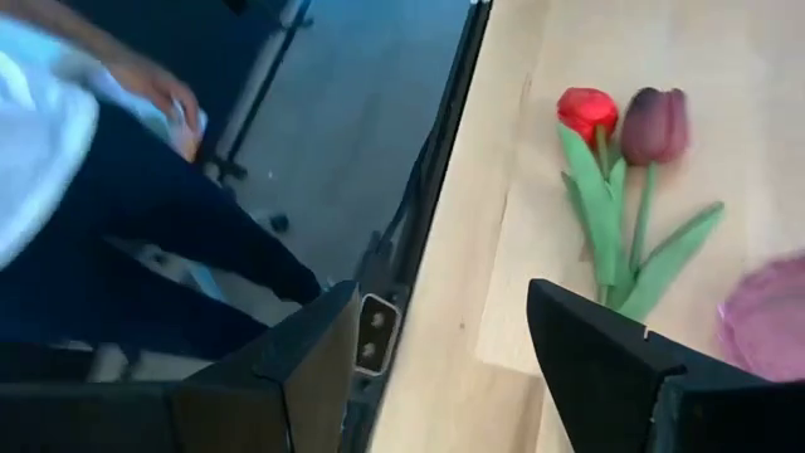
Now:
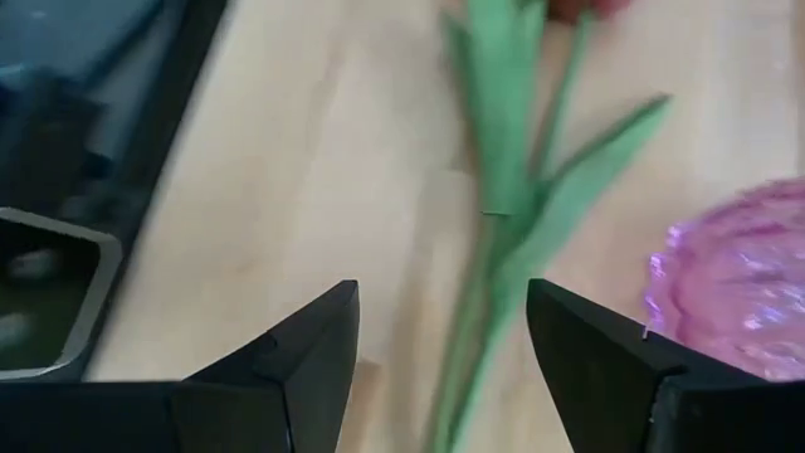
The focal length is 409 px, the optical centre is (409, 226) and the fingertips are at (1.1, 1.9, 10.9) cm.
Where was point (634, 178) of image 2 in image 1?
[705, 257]
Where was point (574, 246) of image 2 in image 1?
[665, 305]
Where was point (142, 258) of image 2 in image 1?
[408, 327]
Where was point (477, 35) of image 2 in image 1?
[581, 186]
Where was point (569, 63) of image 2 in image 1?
[649, 189]
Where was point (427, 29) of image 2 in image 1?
[556, 180]
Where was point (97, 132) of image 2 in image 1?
[390, 256]
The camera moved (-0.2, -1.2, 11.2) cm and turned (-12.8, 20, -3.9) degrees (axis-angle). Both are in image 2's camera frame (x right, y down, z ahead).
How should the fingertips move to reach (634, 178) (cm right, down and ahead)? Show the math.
In image 1: (705, 257)
Lens distortion: small
With the camera's turn undone = (705, 257) rotated by (12.8, -20, 3.9) degrees = (526, 179)
Parallax in x = 526 − 634 = -108 px
Pixels from centre = 526 − 409 = 117 px
Depth = (focal length × move right − pixels from centre × move ahead) / parallax = (409 × (-0.2) − 117 × 11.2) / (-108) = (-81.8 − 1310.4) / (-108) = -1392.2 / (-108) = 12.9 cm
Right of the camera = (x − centre x) × depth / focal length = (634 − 409) × 12.9 / 409 = 7.1 cm
Down from the camera = (y − centre y) × depth / focal length = (178 − 226) × 12.9 / 409 = -1.5 cm
From the fingertips = (right, down, depth) − fingertips = (7.1, -1.5, 12.9) − (1.1, 1.9, 10.9) = (6.0, -3.4, 2.0) cm
Between the fingers? no
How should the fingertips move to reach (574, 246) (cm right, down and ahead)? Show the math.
In image 1: (665, 305)
Lens distortion: small
With the camera's turn undone = (665, 305) rotated by (12.8, -20, 3.9) degrees = (491, 218)
Parallax in x = 491 − 574 = -83 px
Pixels from centre = 491 − 409 = 82 px
Depth = (focal length × move right − pixels from centre × move ahead) / parallax = (409 × (-0.2) − 82 × 11.2) / (-83) = (-81.8 − 918.4) / (-83) = -1000.2 / (-83) = 12.1 cm
Right of the camera = (x − centre x) × depth / focal length = (574 − 409) × 12.1 / 409 = 4.9 cm
Down from the camera = (y − centre y) × depth / focal length = (246 − 226) × 12.1 / 409 = 0.6 cm
From the fingertips = (right, down, depth) − fingertips = (4.9, 0.6, 12.1) − (1.1, 1.9, 10.9) = (3.8, -1.3, 1.2) cm
Between the fingers? maybe
